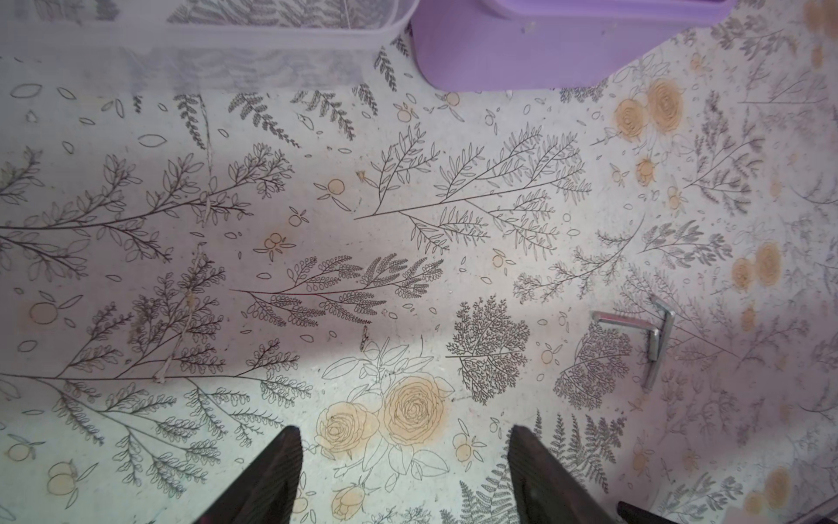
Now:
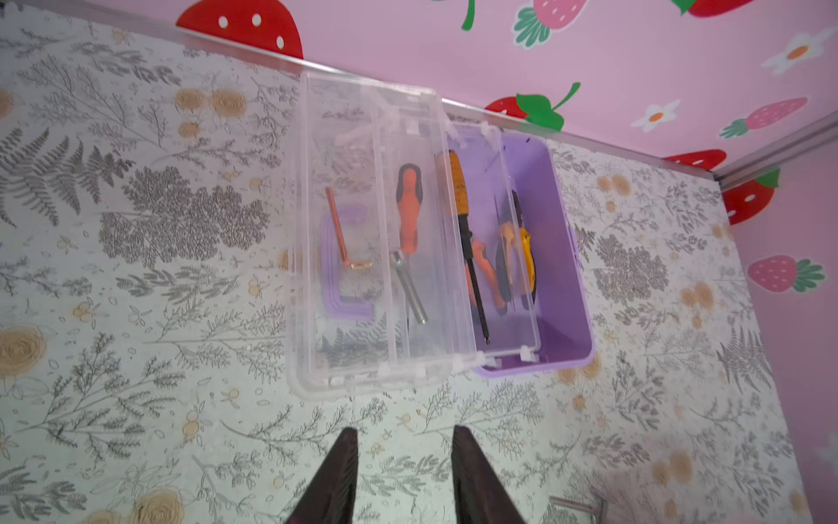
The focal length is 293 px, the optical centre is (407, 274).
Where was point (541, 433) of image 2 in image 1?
[585, 218]
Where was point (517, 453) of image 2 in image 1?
[545, 248]
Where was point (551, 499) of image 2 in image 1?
[596, 316]
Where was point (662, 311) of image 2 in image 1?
[779, 31]
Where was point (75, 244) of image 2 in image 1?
out of view
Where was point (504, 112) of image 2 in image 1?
out of view
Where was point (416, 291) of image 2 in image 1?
out of view
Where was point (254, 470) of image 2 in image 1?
out of view
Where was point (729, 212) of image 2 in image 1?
out of view
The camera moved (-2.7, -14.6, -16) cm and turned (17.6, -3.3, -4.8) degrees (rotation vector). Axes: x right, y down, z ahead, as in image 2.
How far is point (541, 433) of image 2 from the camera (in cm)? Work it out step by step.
In image 1: (585, 218)
Lens distortion: small, but non-square pixels can throw off triangulation
Estimated depth ≈ 36.1 cm
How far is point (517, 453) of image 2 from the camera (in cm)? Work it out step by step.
In image 1: (545, 248)
Lens distortion: small, but non-square pixels can throw off triangulation
Estimated depth ≈ 34.7 cm
